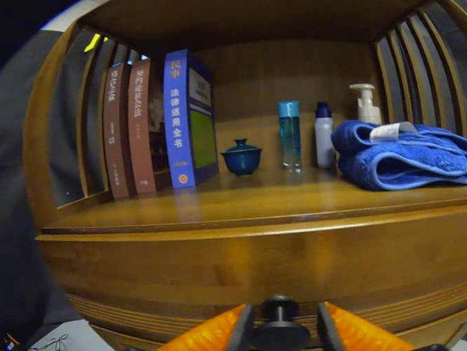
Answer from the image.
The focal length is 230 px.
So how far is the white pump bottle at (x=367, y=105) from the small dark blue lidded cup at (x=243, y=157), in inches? Around 9.6 inches.
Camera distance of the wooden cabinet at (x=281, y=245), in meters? Around 0.120 meters.
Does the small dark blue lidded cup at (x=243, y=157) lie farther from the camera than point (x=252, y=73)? No.
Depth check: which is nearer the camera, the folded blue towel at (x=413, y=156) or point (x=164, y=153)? The folded blue towel at (x=413, y=156).
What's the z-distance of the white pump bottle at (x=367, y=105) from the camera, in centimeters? Around 33.9 centimeters.
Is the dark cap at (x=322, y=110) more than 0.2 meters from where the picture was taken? Yes.
